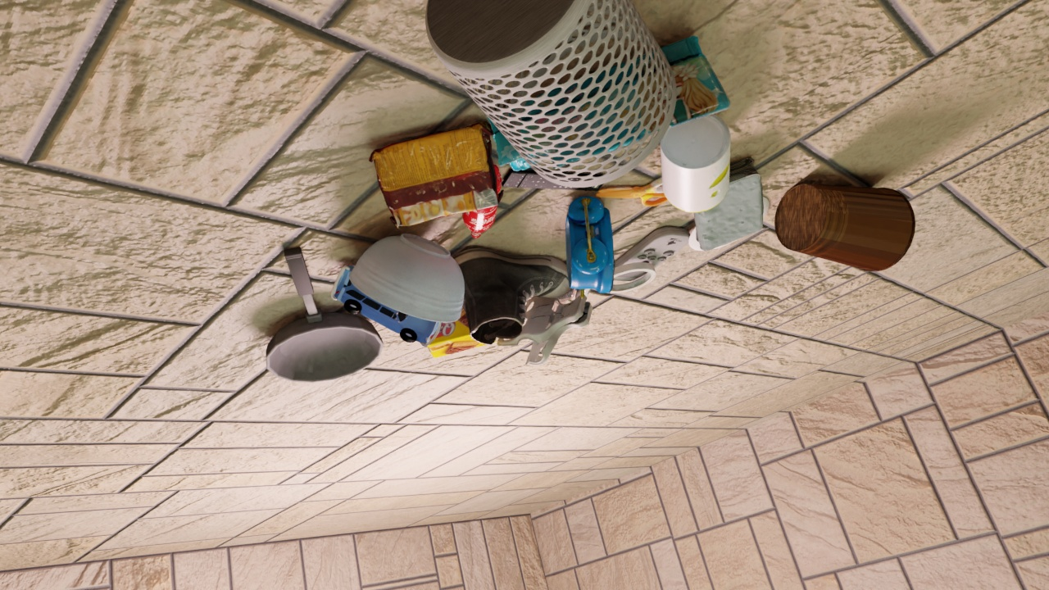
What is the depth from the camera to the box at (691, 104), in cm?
76.4
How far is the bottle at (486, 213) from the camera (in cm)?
91.6
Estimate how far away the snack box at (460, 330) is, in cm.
117.0
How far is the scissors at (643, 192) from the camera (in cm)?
101.0
